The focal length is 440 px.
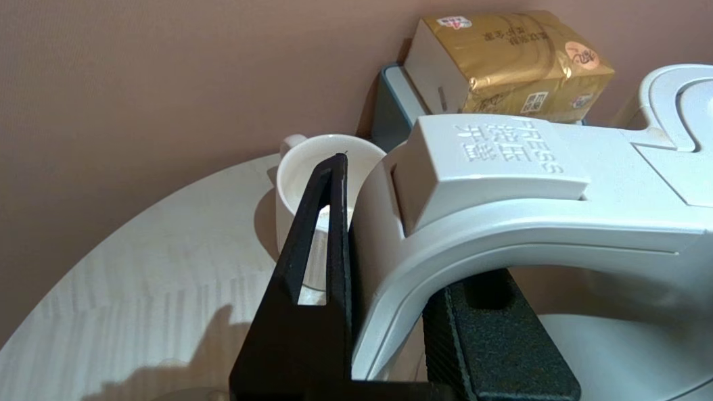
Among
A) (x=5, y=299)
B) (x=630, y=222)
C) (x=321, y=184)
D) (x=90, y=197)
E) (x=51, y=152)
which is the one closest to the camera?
(x=630, y=222)

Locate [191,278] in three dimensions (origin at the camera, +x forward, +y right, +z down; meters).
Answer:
(0.376, -0.141, 0.067)

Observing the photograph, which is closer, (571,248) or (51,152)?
(571,248)

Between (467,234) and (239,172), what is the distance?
40.4 cm

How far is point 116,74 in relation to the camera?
0.346 metres

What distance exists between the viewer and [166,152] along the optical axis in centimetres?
42.7

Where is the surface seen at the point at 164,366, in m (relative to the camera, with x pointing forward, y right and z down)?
(0.330, -0.144, 0.124)

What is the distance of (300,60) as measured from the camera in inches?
15.46

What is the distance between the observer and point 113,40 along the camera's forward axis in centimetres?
32.3

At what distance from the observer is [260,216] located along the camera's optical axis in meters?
0.430

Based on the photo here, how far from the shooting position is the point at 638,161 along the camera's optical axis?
0.339 ft

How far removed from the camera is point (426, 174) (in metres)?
0.093

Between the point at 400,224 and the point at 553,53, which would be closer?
the point at 400,224

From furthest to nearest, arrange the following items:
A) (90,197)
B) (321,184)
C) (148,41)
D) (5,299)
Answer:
1. (5,299)
2. (90,197)
3. (148,41)
4. (321,184)

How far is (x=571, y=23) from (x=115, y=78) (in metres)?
0.445

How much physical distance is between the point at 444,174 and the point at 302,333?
4.1cm

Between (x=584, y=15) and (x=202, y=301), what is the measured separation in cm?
47.0

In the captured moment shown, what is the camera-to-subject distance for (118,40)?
32.5 cm

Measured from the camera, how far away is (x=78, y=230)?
471 mm

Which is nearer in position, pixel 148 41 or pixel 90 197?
pixel 148 41

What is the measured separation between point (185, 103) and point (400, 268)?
1.161 feet

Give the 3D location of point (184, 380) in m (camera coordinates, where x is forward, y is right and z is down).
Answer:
(0.326, -0.127, 0.133)

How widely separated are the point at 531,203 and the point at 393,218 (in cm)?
2.9
